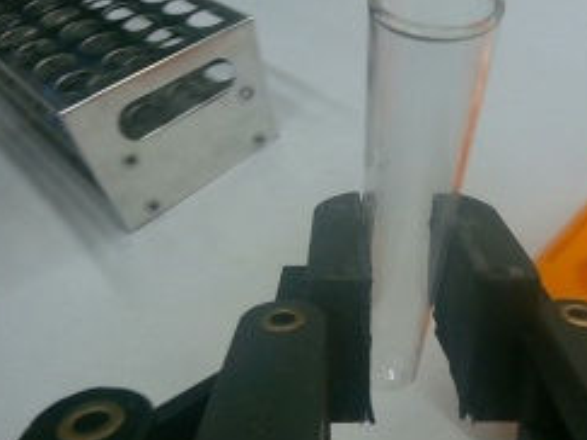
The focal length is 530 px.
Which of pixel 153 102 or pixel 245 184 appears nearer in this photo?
pixel 153 102

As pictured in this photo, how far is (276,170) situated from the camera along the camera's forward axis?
298 millimetres

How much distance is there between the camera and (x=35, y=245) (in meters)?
0.293

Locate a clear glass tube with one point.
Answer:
[426, 136]

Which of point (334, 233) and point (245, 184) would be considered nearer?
point (334, 233)

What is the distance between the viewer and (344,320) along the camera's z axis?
3.04 inches

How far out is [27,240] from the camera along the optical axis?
296 mm

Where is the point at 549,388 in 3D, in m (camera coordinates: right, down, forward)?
(0.033, 0.022, 0.063)

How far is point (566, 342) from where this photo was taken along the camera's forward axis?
6.3 centimetres

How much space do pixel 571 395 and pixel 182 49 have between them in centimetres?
23.6

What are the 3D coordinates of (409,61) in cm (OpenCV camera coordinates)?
(1.4, -1.9, 6.3)

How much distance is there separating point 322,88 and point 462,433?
23.6 cm

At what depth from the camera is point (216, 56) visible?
0.871 ft

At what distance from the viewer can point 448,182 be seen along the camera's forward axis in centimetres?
7.5

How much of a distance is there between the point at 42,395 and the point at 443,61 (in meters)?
0.224

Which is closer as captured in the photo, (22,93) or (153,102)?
(153,102)

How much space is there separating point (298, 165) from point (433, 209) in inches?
8.75

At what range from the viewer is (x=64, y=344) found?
0.243 m
